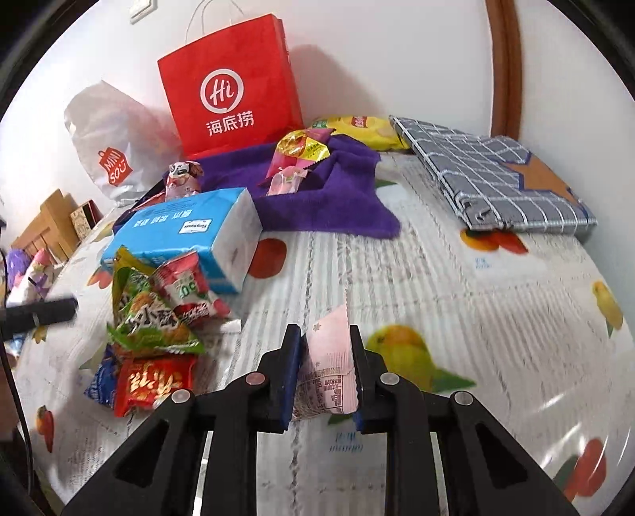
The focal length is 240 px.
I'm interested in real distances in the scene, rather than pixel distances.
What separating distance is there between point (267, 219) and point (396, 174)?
0.19 m

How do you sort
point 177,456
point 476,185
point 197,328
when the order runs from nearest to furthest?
point 177,456 → point 197,328 → point 476,185

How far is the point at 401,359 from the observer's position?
0.14m

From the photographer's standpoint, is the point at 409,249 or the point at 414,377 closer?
the point at 414,377

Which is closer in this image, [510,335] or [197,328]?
[510,335]

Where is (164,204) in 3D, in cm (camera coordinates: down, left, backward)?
(-6.7, 16.2, -20.5)

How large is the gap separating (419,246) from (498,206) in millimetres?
102

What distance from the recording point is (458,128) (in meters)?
0.43

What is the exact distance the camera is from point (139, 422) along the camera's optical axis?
10.8 centimetres

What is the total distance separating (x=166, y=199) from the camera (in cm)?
30.3

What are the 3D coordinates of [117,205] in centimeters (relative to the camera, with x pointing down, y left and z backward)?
(-15.5, 49.5, -41.8)

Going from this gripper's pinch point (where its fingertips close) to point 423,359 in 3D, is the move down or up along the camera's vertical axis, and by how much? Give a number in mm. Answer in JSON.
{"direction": "down", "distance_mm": 19}

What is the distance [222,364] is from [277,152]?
0.26 m

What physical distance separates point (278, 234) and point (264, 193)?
9.4 cm

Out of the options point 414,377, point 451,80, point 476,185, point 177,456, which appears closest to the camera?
point 177,456

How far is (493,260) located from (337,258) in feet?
0.47

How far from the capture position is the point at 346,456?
3.90 inches

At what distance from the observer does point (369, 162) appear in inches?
9.92

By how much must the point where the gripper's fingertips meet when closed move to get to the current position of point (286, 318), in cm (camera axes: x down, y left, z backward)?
(-0.2, 2.7, -4.1)

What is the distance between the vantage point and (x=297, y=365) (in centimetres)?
9.3

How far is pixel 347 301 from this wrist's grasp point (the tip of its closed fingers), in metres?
0.05

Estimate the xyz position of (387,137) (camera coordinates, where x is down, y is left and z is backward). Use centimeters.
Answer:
(-22.5, -10.9, -36.1)

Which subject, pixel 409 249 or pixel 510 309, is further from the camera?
pixel 409 249

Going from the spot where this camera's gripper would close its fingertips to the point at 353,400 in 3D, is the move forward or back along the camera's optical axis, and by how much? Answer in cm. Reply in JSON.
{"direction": "back", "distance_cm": 5.3}

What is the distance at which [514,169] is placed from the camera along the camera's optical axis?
10.83 inches

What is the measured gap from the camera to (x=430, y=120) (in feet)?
1.40

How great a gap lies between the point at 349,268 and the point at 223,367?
12.2 cm
